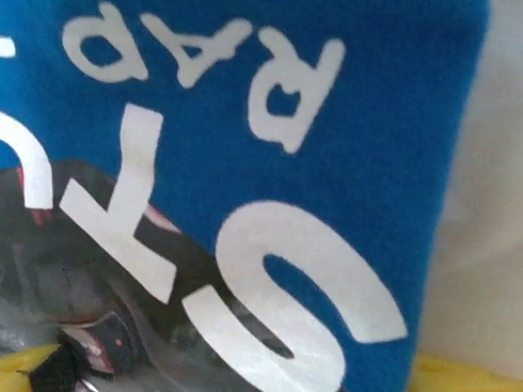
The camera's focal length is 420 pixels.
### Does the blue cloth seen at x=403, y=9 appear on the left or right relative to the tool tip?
right

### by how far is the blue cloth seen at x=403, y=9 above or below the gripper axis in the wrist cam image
7.2 cm up

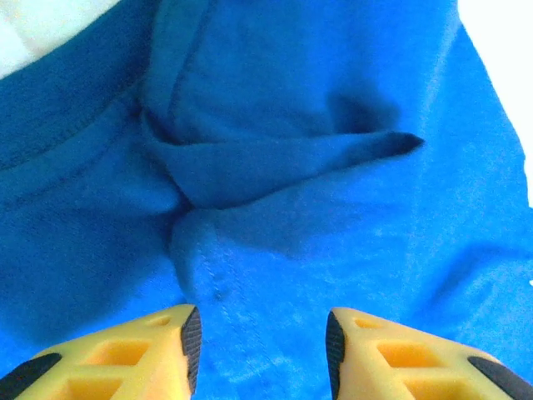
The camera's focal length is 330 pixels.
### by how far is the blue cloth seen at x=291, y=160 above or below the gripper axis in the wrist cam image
3.9 cm up

